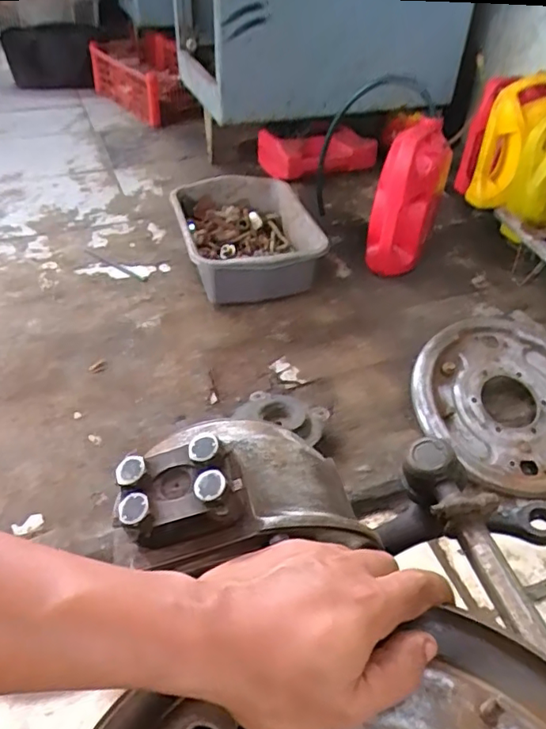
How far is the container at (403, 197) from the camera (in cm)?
102.0
